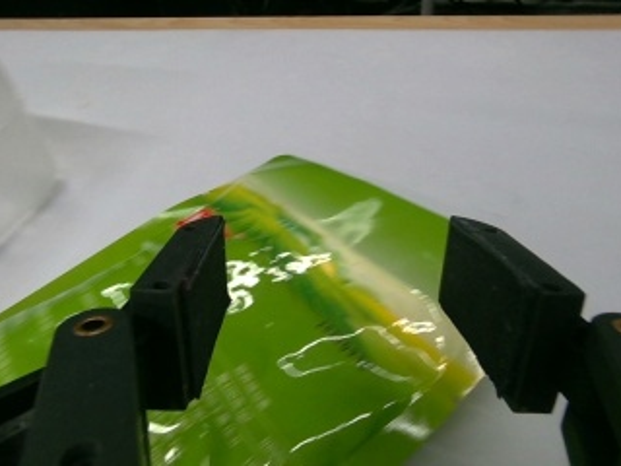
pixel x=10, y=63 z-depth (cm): 38
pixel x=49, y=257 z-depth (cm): 22
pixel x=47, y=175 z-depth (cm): 24
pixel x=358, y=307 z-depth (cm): 15
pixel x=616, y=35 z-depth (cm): 28
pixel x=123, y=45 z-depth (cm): 38
